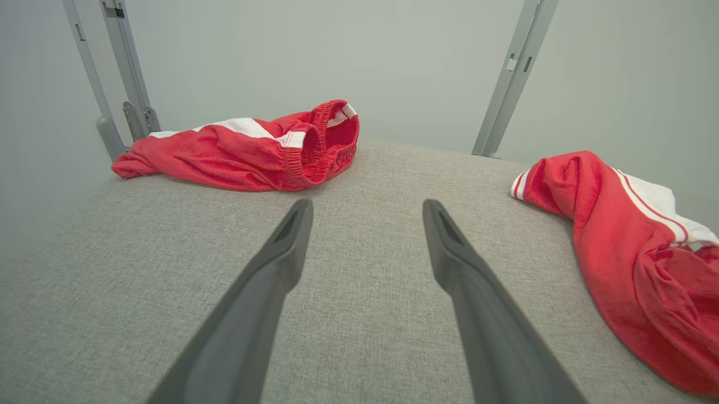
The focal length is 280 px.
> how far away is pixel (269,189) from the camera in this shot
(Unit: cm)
~29.5 cm.
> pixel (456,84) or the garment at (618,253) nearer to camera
The garment at (618,253).
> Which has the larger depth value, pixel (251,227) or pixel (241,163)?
Pixel (241,163).
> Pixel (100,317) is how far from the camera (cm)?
~17.7 cm.
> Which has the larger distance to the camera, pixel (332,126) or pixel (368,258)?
Pixel (332,126).
